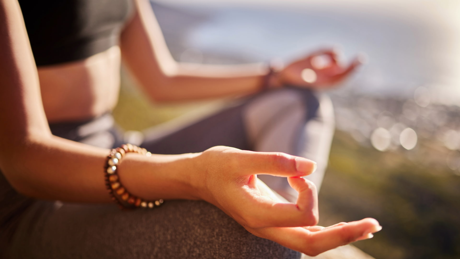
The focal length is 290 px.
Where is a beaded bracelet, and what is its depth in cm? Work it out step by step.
Location: (115, 182)
Edge pixels: (115, 148), (132, 208)
Apparent size = sqrt((132 - 115)**2 + (208 - 148)**2) = 62 px
Actual size ~ 6.3 cm
Depth = focal length * actual size / apparent size = 290 * 6.3 / 62 = 29.5 cm
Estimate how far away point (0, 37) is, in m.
0.271
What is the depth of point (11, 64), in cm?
27.7
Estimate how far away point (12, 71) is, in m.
0.278
